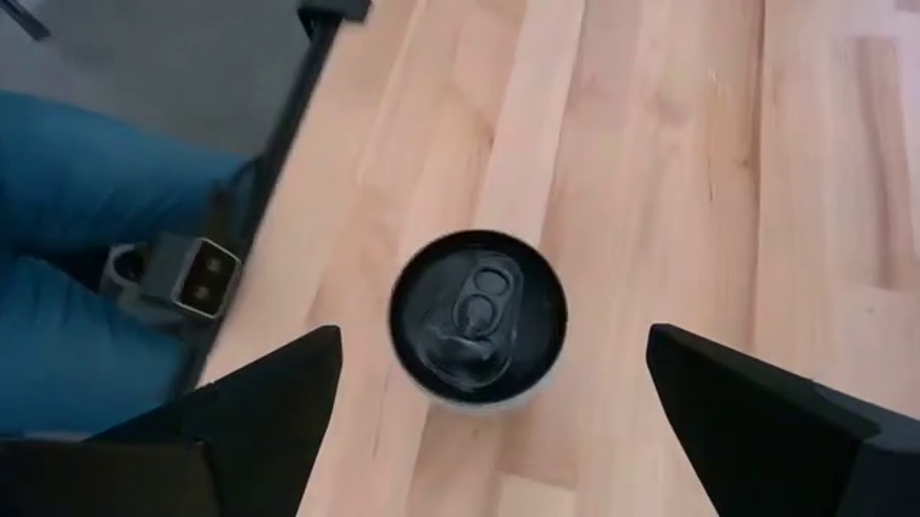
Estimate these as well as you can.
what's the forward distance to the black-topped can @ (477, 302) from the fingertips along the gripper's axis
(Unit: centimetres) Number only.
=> 3.5
